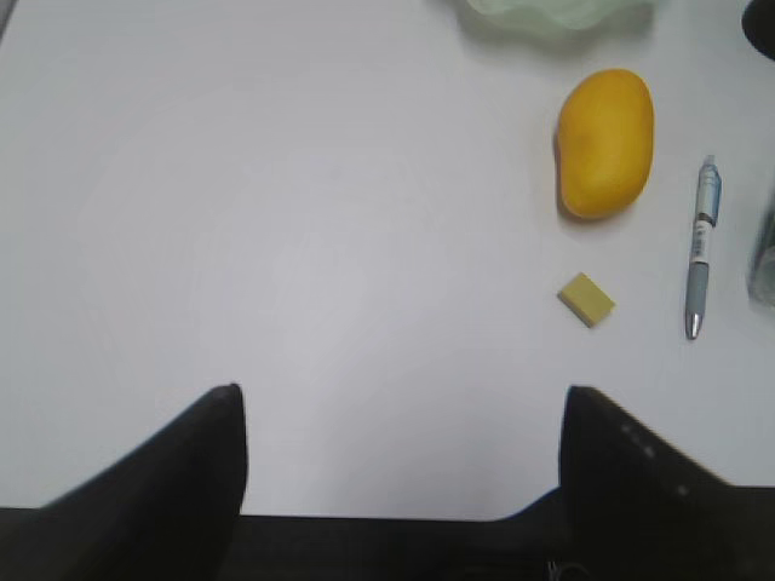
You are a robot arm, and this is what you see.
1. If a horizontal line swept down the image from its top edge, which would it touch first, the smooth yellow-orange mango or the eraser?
the smooth yellow-orange mango
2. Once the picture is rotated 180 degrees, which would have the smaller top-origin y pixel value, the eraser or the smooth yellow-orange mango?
the eraser
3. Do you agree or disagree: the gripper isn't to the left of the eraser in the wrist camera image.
disagree
